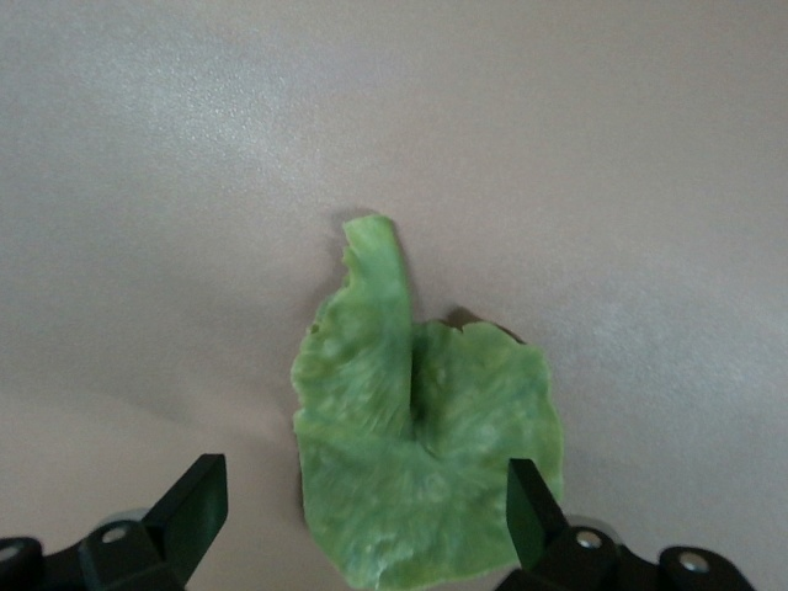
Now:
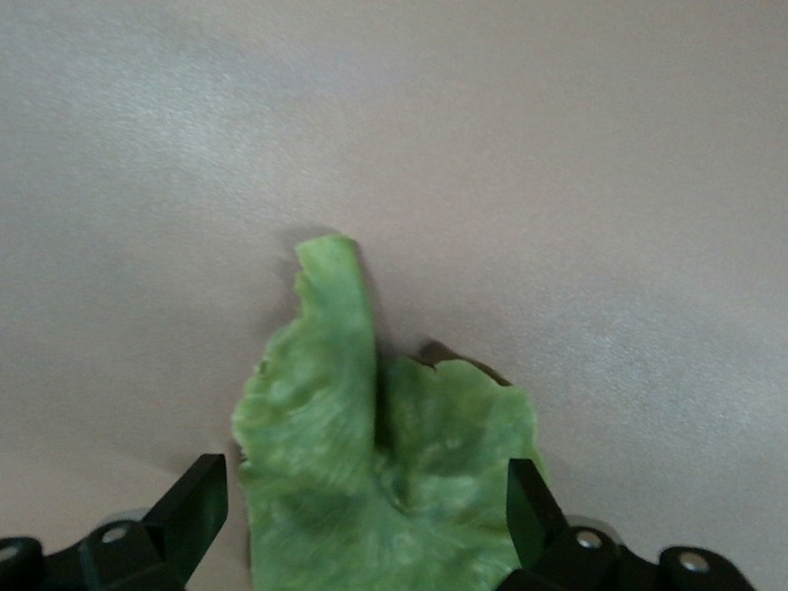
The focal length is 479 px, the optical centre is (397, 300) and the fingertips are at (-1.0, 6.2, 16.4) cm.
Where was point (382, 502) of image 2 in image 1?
[416, 446]
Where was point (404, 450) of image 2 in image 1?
[435, 400]
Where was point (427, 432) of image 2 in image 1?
[455, 386]
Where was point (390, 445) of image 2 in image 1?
[424, 396]
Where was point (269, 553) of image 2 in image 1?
[318, 491]
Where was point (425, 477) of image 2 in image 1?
[453, 425]
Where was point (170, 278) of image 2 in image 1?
[233, 254]
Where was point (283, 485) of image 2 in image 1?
[332, 430]
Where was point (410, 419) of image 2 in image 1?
[441, 374]
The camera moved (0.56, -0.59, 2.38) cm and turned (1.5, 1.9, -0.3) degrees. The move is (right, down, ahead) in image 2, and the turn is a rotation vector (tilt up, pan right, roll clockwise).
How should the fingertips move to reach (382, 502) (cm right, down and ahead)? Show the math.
Match in image 1: (416, 446)
Lens distortion: small
With the camera's turn undone = (416, 446) rotated by (-1.5, -1.9, 0.3) degrees = (399, 460)
Disparity in y = 460 - 502 = -42 px
Pixels from centre = 460 - 300 = 160 px
Depth = (focal length * move down - pixels from centre * move ahead) / disparity = (479 * (-0.59) - 160 * 2.38) / (-42) = (-282.61 - 380.8) / (-42) = -663.41 / (-42) = 15.8 cm
Right of the camera = (x - centre x) * depth / focal length = (382 - 397) * 15.8 / 479 = -0.5 cm
Down from the camera = (y - centre y) * depth / focal length = (502 - 300) * 15.8 / 479 = 6.7 cm
Offset = (right, down, depth) - fingertips = (-0.5, 6.7, 15.8) - (-1.0, 6.2, 16.4) = (0.5, 0.5, -0.6) cm
Between the fingers? yes
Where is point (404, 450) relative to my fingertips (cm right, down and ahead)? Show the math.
Match in image 1: (435, 400)
Lens distortion: small
With the camera's turn undone = (435, 400) rotated by (-1.5, -1.9, 0.3) degrees = (419, 413)
Disparity in y = 413 - 450 = -37 px
Pixels from centre = 413 - 300 = 113 px
Depth = (focal length * move down - pixels from centre * move ahead) / disparity = (479 * (-0.59) - 113 * 2.38) / (-37) = (-282.61 - 268.94) / (-37) = -551.55 / (-37) = 14.9 cm
Right of the camera = (x - centre x) * depth / focal length = (404 - 397) * 14.9 / 479 = 0.2 cm
Down from the camera = (y - centre y) * depth / focal length = (450 - 300) * 14.9 / 479 = 4.7 cm
Offset = (right, down, depth) - fingertips = (0.2, 4.7, 14.9) - (-1.0, 6.2, 16.4) = (1.2, -1.5, -1.5) cm
Between the fingers? maybe
